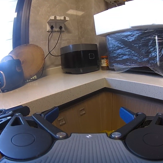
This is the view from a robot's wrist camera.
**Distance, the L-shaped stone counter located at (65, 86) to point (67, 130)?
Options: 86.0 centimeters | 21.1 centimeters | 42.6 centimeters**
21.1 centimeters

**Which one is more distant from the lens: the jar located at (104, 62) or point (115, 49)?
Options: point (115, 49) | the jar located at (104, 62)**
the jar located at (104, 62)

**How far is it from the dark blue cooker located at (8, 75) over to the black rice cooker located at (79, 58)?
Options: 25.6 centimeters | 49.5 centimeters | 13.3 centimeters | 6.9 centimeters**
49.5 centimeters

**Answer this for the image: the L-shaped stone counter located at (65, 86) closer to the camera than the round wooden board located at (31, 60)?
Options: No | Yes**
Yes

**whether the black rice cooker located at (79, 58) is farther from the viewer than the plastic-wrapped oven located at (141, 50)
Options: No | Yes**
Yes

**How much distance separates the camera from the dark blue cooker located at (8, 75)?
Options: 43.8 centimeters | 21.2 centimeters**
43.8 centimeters

